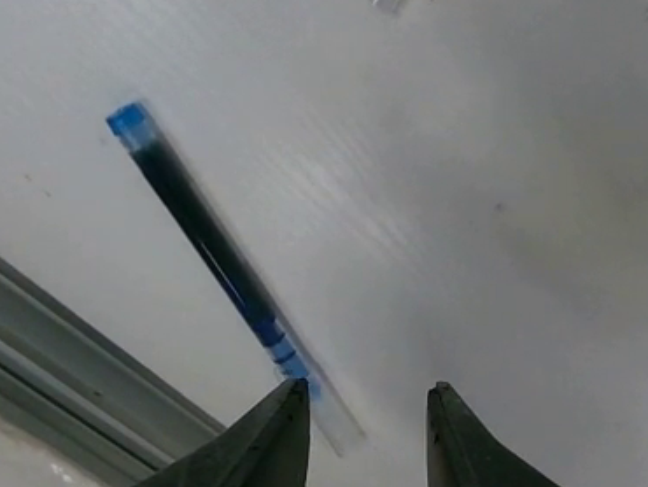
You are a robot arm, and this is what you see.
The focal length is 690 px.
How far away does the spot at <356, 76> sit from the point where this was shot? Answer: 18.5 centimetres.
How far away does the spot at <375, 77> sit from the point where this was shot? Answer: 18.4 centimetres.
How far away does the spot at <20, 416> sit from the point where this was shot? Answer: 27.7 centimetres.
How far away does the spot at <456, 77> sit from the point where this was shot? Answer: 18.1 centimetres.
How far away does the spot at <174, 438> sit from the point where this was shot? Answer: 27.6 centimetres.
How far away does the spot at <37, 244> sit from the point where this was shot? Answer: 23.1 centimetres.
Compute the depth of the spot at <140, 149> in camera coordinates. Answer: 20.2 centimetres.
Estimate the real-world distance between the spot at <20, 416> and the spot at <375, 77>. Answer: 19.7 centimetres.
